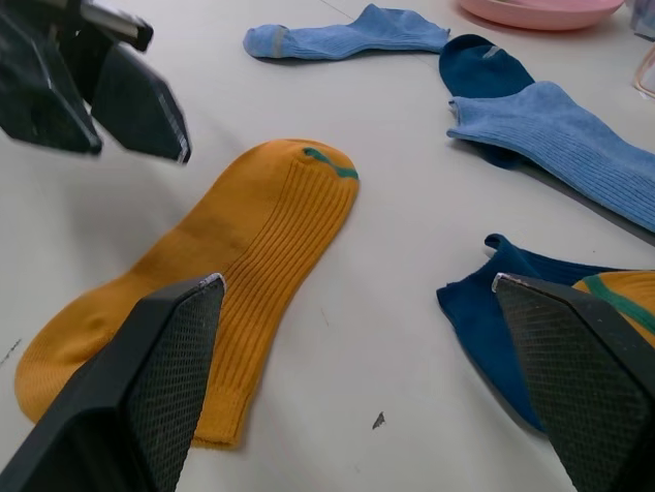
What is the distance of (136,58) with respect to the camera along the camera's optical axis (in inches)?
5.64

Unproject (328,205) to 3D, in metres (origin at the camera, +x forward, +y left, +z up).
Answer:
(0.225, 0.000, 0.022)

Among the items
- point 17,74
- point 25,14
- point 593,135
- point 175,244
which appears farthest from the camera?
point 593,135

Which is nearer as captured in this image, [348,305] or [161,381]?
[161,381]

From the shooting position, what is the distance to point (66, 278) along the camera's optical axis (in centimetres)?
18.9

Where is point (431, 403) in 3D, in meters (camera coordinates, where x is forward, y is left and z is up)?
(0.153, -0.039, -0.060)

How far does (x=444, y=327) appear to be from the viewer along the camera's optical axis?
17.6 cm

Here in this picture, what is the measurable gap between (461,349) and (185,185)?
174 millimetres

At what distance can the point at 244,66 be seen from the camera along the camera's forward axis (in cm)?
34.9

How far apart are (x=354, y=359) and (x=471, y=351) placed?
48mm

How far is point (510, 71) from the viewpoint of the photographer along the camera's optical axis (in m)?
0.348

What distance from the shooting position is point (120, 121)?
0.497ft

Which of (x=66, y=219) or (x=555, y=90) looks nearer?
(x=66, y=219)

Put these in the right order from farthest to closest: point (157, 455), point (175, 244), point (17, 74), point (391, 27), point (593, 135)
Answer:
point (391, 27) > point (593, 135) > point (175, 244) > point (17, 74) > point (157, 455)

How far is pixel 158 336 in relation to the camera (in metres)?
0.067

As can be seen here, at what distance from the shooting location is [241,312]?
176 mm

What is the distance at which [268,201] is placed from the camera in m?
0.222

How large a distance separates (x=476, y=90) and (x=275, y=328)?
270 mm

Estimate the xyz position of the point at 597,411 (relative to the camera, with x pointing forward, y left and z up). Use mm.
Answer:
(67, -45, -28)

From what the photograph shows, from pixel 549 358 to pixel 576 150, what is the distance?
0.737 feet

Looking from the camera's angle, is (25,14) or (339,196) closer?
(25,14)

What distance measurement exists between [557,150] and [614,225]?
60 mm

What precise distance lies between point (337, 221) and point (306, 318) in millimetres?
63
